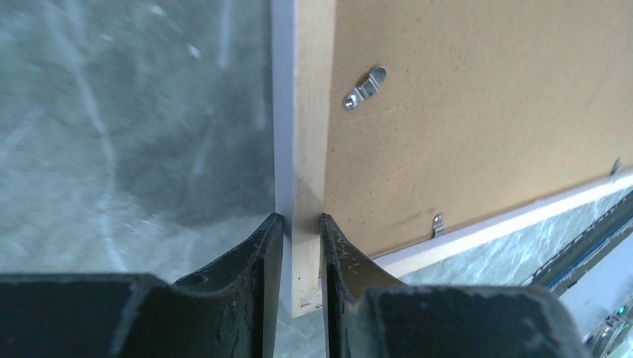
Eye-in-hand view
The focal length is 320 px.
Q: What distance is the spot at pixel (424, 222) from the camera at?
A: Somewhere near 8.5 in.
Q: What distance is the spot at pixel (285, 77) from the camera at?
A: Somewhere near 4.8 in.
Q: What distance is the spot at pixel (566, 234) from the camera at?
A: Somewhere near 14.2 in.
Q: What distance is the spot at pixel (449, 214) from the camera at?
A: Somewhere near 8.9 in.
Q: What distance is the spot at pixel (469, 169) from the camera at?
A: Somewhere near 8.3 in.
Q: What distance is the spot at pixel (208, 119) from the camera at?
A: Somewhere near 4.8 in.
